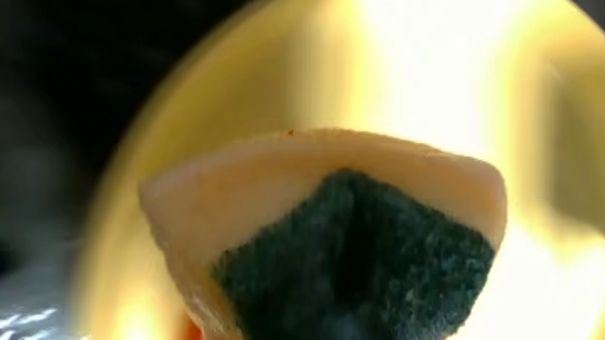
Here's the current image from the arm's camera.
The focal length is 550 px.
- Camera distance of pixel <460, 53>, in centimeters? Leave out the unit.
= 15.9
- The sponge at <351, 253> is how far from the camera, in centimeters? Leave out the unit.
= 7.9
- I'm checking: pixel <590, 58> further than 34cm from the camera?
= No
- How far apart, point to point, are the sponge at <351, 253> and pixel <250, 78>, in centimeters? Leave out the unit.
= 7.4
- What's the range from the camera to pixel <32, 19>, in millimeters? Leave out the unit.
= 122
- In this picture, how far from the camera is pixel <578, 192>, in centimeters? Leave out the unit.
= 18.1
